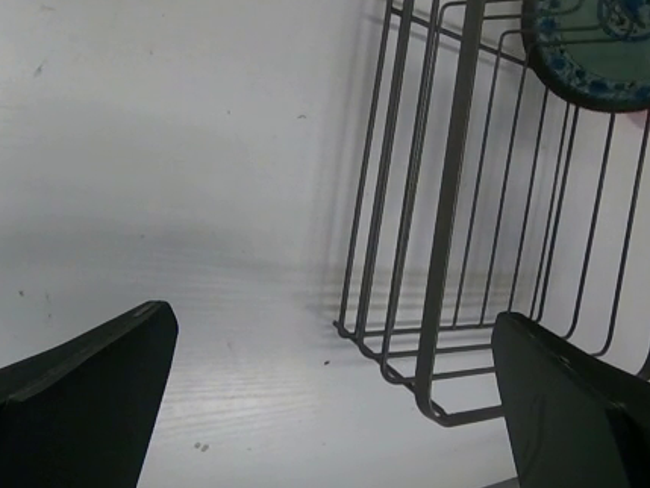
Is the point at (2, 8) less than 20 centimetres out from the lens?
no
Where along the depth axis is the point at (587, 294), counting from the camera, in cm?
55.8 centimetres
Compute the depth of the point at (118, 432) in camera coordinates. Answer in cm.
12.0 centimetres
Less than 56 centimetres between the lens and the point at (193, 296)?
yes
How far off is the point at (550, 112) from whoever took this picture, in cm?
47.4 centimetres
How far into the scene is the point at (268, 147), counting from the camera, in cm?
33.0 centimetres
Looking at this photo, what's the depth of the point at (97, 59), in cm?
27.2 centimetres
